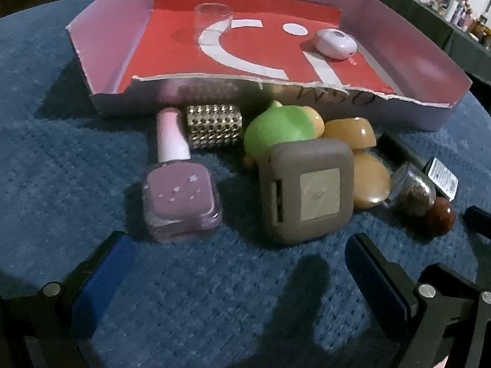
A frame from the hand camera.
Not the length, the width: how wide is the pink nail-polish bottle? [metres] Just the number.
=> 0.030
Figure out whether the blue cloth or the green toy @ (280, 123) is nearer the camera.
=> blue cloth
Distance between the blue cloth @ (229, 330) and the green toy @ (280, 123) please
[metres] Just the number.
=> 0.105
